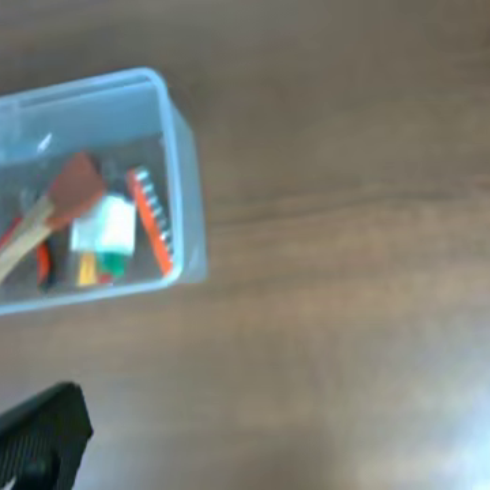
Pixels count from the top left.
Operator: How far from the tips of my gripper is the orange strip at <154, 233>? Use centimetres. Number only.
Robot: 36.9
